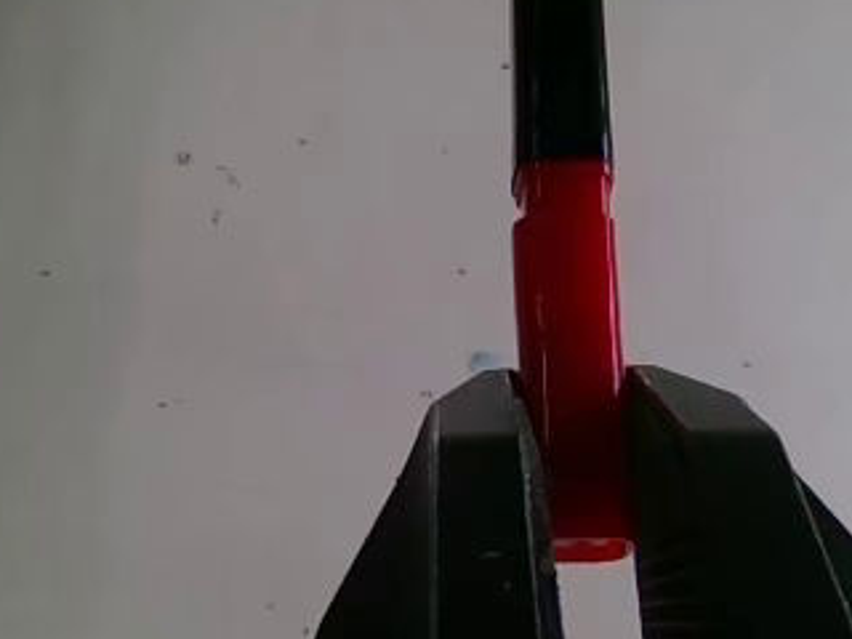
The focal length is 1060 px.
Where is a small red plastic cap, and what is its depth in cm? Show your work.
Pixel: (563, 238)
Edge pixels: (558, 164), (582, 560)
Apparent size = sqrt((582 - 558)^2 + (560 - 164)^2) = 397 px
True size: about 3.9 cm
Depth = focal length * true size / apparent size = 1060 * 3.9 / 397 = 10.4 cm
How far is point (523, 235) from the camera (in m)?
0.10
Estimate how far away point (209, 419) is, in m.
0.18
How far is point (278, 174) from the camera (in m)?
0.20
